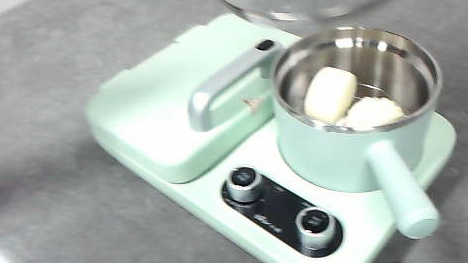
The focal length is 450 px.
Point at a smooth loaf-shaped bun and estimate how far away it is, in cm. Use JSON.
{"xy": [332, 89], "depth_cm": 43.7}
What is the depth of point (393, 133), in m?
0.380
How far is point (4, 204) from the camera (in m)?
0.525
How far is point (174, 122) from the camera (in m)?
0.469
